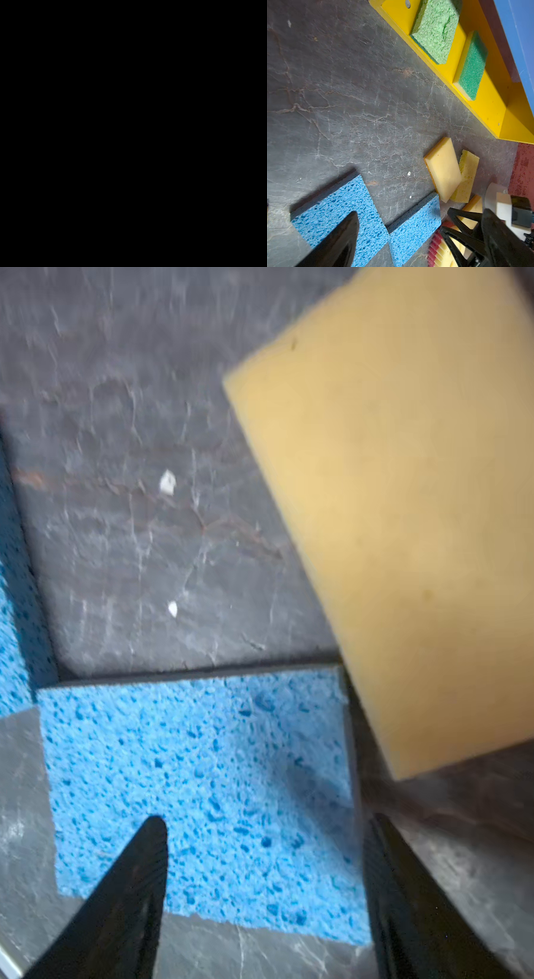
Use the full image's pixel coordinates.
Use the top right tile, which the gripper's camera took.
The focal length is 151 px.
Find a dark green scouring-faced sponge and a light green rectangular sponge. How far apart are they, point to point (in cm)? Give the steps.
Dark green scouring-faced sponge: pixel (471, 66), depth: about 31.0 cm
Light green rectangular sponge: pixel (436, 30), depth: about 23.1 cm
Difference across the image: about 8.4 cm
Depth difference = 31.0 - 23.1 = 7.9 cm
Total distance = sqrt(difference across the image^2 + depth difference^2) = sqrt(8.4^2 + 7.9^2) = 11.5 cm
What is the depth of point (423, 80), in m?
0.27
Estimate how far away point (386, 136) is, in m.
0.23
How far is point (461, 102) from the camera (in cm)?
35.8
